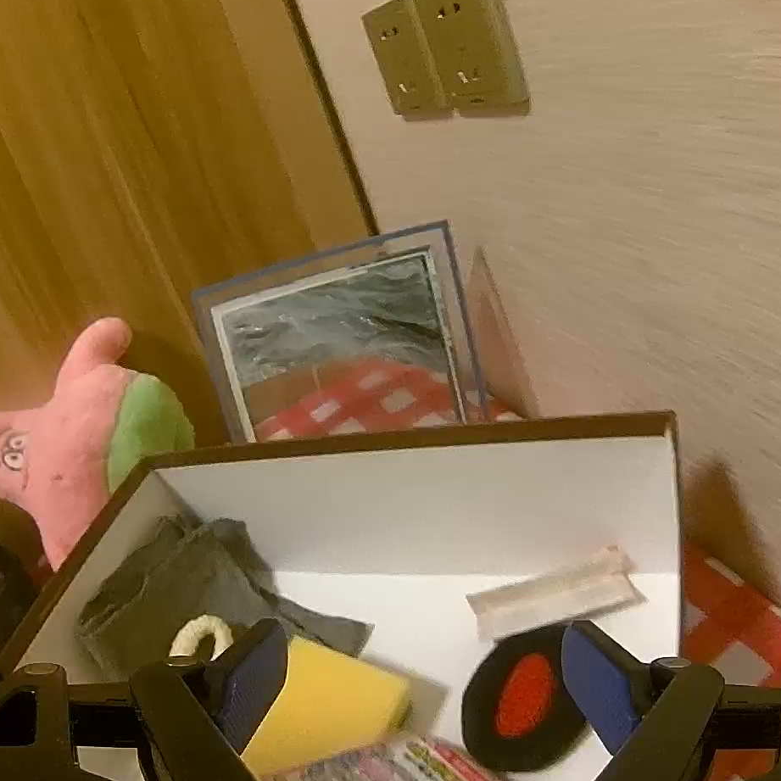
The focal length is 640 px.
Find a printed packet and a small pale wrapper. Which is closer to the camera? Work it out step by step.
Printed packet: at (383, 770), depth: about 26.9 cm
Small pale wrapper: at (555, 594), depth: about 33.5 cm
Depths: 26.9 < 33.5
Answer: printed packet
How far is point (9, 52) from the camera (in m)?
0.35
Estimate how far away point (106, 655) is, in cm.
33.6
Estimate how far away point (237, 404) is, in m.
0.50
